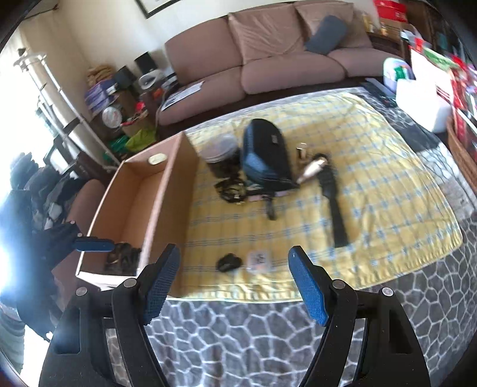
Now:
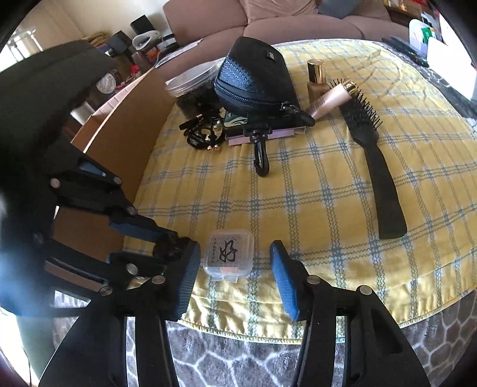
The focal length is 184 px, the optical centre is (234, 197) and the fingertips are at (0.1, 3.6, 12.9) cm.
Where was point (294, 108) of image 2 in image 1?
[288, 180]
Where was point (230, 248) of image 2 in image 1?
[261, 257]
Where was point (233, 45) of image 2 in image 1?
[251, 133]
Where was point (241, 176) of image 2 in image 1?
[259, 220]
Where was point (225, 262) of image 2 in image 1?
[259, 263]
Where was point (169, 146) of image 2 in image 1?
[206, 198]
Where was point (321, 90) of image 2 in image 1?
[304, 162]
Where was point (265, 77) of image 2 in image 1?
[273, 164]
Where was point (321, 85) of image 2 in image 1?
[304, 160]
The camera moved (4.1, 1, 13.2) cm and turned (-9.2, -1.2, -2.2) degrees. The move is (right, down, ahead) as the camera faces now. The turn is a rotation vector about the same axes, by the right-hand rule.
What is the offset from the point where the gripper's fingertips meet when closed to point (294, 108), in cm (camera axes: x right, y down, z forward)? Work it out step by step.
Match in image 1: (288, 180)
Lens distortion: too large to triangulate
Estimated depth ≈ 14.4 cm
Right of the camera ≈ 5.4 cm
Down from the camera ≈ -8.0 cm
From the fingertips = (right, down, depth) − fingertips = (5.4, -8.0, 14.4) − (0.1, 3.6, 12.9) = (5.3, -11.6, 1.5) cm
Between the fingers? no
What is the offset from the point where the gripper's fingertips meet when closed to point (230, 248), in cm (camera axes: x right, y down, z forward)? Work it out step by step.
Match in image 1: (261, 257)
Lens distortion: too large to triangulate
Estimated depth ≈ 11.5 cm
Right of the camera = (x − centre x) × depth ÷ focal length = (230 − 234) × 11.5 ÷ 184 = -0.2 cm
Down from the camera = (y − centre y) × depth ÷ focal length = (248 − 197) × 11.5 ÷ 184 = 3.2 cm
From the fingertips = (right, down, depth) − fingertips = (-0.2, 3.2, 11.5) − (0.1, 3.6, 12.9) = (-0.3, -0.4, -1.4) cm
Between the fingers? yes
